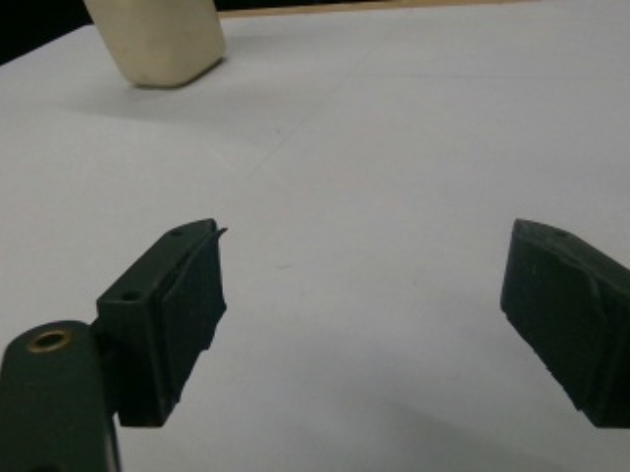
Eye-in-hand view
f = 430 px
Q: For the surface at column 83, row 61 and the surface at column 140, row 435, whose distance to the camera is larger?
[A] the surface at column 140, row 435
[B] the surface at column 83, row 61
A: B
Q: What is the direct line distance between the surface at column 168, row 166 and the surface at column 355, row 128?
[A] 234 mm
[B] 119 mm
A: B
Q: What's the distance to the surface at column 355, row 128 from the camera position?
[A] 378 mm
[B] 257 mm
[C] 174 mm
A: B
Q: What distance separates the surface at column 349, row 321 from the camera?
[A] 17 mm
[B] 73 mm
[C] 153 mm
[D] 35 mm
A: C
